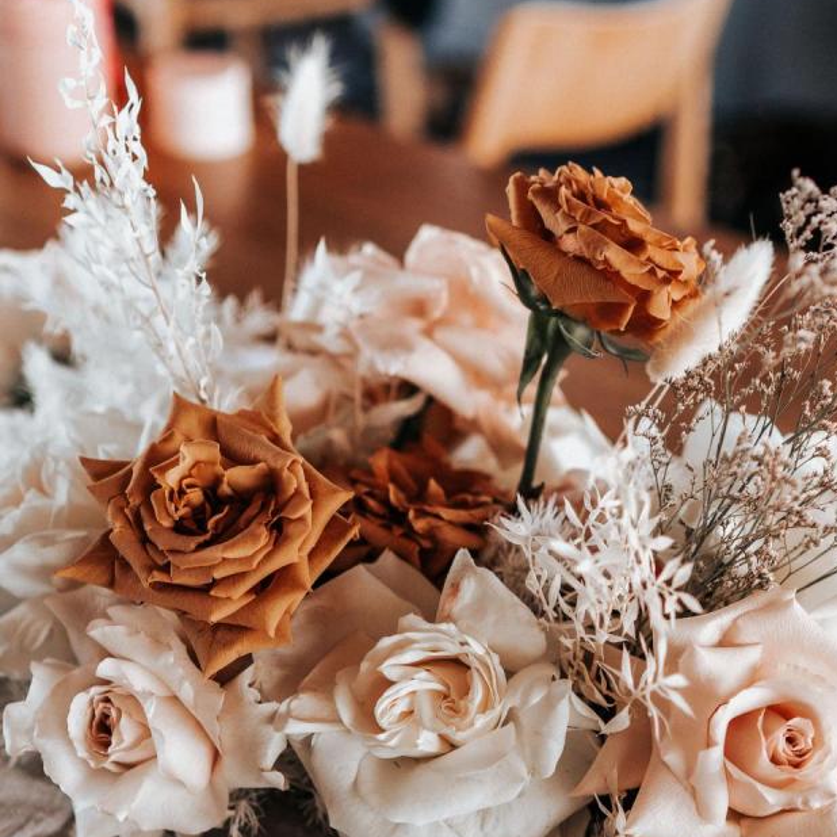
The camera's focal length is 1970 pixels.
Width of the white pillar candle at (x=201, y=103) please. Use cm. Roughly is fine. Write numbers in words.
Seven centimetres.
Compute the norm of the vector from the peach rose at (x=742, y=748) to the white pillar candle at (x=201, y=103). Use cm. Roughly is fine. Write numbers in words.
Seventy-seven centimetres.
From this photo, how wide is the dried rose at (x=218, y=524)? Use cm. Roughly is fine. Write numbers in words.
Nine centimetres.
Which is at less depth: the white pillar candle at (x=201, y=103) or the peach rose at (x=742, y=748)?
The peach rose.
